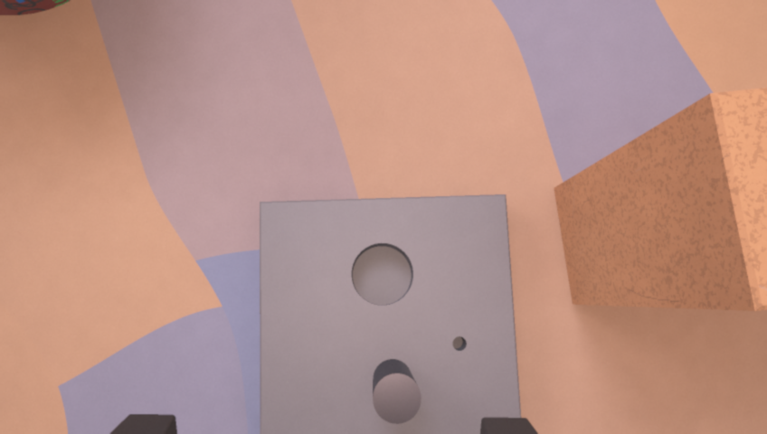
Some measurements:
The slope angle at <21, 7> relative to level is 78°.
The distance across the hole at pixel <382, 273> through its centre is 0.7 inches.
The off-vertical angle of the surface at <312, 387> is 90°.
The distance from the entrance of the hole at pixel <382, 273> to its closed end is 0.4 inches.
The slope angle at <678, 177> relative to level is 90°.
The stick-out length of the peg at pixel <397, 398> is 1.2 inches.
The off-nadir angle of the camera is 9°.
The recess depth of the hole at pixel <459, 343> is 0.3 inches.
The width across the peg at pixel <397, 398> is 0.4 inches.
